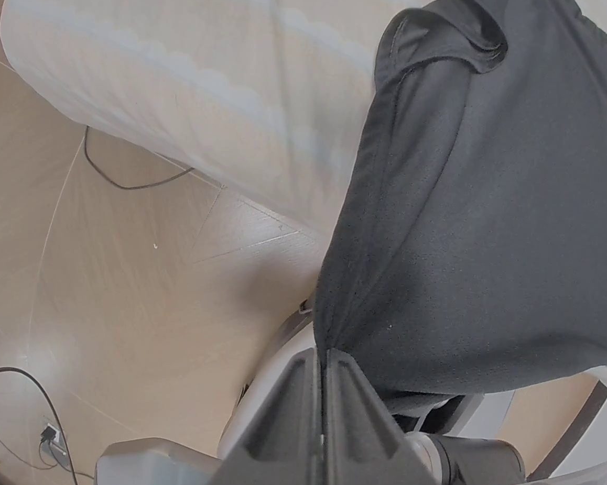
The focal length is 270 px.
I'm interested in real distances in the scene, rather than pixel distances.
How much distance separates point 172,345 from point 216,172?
592 mm

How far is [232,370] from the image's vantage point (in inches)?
25.94

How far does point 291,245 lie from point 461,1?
0.53 meters

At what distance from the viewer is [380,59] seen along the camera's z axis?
0.17 metres

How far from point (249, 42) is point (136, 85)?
0.09m

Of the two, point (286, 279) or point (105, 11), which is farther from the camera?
point (286, 279)

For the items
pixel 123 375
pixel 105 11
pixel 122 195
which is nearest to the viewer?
pixel 105 11

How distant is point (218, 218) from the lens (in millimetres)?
600

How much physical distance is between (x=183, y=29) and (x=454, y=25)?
0.678ft

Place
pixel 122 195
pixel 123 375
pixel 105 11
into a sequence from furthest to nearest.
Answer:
pixel 123 375 > pixel 122 195 > pixel 105 11

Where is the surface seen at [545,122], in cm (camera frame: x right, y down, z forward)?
(19.7, -9.3, 15.8)

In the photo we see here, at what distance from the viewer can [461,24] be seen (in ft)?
0.50

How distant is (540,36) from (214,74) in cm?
30.9

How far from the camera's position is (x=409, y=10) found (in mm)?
150

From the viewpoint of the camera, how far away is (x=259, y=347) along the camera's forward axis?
652mm

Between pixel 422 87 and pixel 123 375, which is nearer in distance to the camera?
pixel 422 87

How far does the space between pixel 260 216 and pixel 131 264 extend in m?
0.34

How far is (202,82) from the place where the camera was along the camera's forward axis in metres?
0.17

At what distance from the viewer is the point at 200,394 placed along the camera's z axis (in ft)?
2.19

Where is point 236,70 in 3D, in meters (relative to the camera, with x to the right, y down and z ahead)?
(-0.048, -0.118, 0.165)

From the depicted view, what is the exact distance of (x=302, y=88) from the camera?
17.0 cm

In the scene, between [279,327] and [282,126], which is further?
[279,327]

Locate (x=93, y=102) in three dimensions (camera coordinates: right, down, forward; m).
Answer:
(-0.193, -0.121, 0.192)
